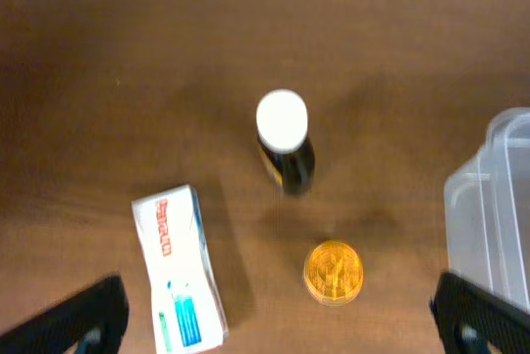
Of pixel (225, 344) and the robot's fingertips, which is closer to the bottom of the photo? Pixel (225, 344).
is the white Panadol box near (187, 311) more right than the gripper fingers Nope.
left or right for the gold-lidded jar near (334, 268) Right.
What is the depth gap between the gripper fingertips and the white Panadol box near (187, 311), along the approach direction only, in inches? 3.7 inches.
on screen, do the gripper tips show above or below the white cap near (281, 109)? Below.
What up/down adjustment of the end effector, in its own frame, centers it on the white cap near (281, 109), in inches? 1.0 inches up.
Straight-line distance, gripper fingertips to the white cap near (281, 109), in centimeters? 11.8 centimeters.
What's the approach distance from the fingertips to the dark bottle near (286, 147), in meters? 0.110 meters.
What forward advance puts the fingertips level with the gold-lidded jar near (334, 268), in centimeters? 9.5 centimeters.
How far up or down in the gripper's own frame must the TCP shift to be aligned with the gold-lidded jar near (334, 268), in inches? 3.0 inches down.
